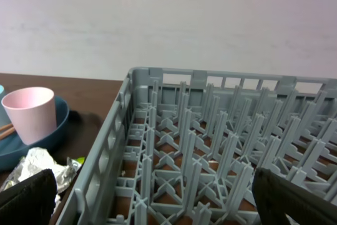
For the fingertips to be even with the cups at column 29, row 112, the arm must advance 19.6 centimetres.
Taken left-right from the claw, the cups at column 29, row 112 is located 17.9 centimetres left.
